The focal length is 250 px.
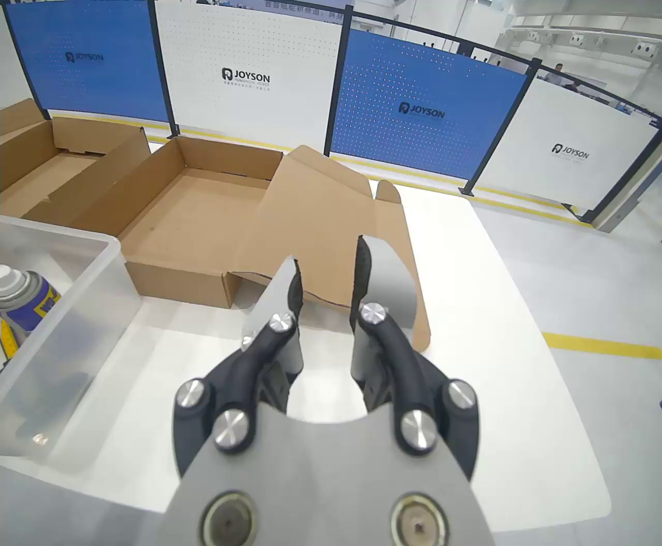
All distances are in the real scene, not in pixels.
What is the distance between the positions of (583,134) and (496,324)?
273.1 cm

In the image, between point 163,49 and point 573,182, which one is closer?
point 163,49

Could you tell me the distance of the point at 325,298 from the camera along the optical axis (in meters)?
0.281

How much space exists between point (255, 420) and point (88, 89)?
3.412m

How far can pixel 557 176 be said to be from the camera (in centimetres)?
219.7

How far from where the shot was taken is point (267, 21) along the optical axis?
1.683m

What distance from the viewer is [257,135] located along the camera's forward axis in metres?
2.277

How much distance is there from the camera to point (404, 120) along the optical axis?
6.803ft

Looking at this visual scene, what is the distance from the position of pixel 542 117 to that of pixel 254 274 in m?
2.720

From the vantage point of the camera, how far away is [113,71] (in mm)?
1946

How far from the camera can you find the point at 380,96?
1.964 meters

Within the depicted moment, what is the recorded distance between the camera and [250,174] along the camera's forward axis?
1.692 feet

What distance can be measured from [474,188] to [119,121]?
3.561m

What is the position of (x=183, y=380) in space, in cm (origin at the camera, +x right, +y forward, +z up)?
(-15.0, 24.8, -12.0)

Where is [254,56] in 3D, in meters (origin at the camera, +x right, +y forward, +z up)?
(-0.579, 1.837, 1.613)

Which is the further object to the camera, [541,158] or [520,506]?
[541,158]

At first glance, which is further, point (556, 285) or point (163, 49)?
point (163, 49)
